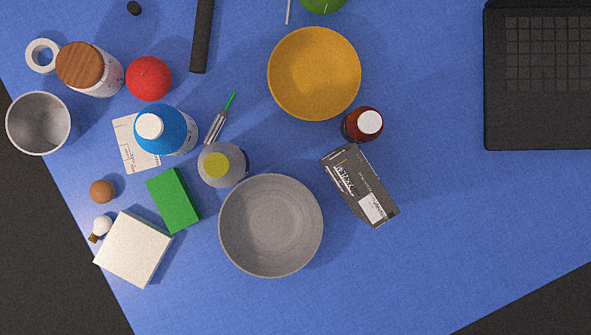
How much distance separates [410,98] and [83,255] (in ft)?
3.489

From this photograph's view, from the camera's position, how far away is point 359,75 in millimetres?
745

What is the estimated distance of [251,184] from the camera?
0.744m

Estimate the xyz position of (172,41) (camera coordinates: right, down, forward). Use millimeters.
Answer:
(-187, -190, 767)

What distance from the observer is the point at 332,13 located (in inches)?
30.26

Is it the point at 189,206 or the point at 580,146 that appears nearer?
the point at 189,206

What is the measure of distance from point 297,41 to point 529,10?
0.355 meters

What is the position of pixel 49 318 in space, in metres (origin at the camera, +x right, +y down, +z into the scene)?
(-0.693, 0.424, 1.420)

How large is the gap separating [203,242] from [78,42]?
0.332 m

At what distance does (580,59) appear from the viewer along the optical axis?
30.66 inches

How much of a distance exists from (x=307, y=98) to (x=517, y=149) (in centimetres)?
32.8

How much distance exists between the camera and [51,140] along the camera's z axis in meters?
0.758

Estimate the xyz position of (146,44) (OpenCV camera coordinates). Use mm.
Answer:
(-225, -186, 766)

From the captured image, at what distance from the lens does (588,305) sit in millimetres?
1477

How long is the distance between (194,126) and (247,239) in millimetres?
188

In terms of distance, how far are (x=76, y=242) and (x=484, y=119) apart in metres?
1.143

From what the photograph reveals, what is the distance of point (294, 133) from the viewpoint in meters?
0.776

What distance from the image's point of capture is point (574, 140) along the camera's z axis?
2.559ft

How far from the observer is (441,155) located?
785mm
